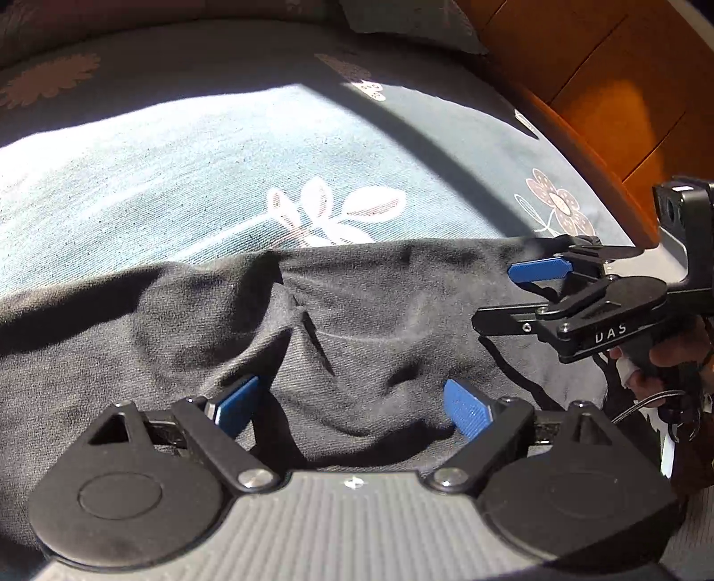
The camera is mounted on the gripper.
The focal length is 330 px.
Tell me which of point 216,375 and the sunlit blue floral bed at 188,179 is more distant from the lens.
The sunlit blue floral bed at 188,179
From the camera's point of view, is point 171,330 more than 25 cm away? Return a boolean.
False
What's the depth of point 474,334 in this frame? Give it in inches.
About 7.7 in
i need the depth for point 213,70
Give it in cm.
About 24.7 cm
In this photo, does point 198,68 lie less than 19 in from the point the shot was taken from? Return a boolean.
True
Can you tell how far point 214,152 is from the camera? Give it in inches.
About 7.6 in
